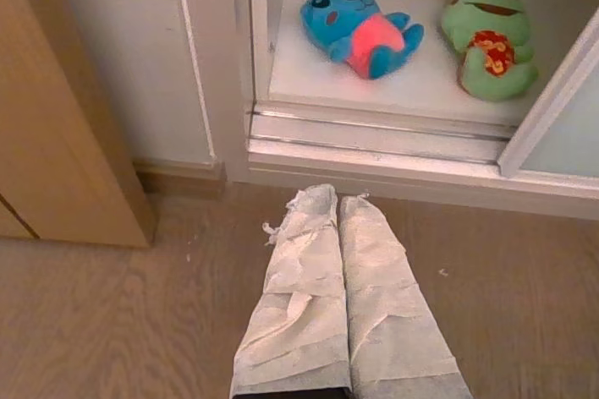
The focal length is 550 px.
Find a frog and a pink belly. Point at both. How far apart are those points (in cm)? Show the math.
Frog: pixel (484, 16), depth ≈ 79.2 cm
Pink belly: pixel (375, 33), depth ≈ 77.8 cm
Difference across the image ≈ 16.5 cm
Depth difference = 79.2 − 77.8 = 1.4 cm
Distance = √(difference across the image² + depth difference²) = √(16.5² + 1.4²) = 16.6 cm
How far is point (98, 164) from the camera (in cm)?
56.8
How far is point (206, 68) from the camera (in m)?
0.611
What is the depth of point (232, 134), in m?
0.737
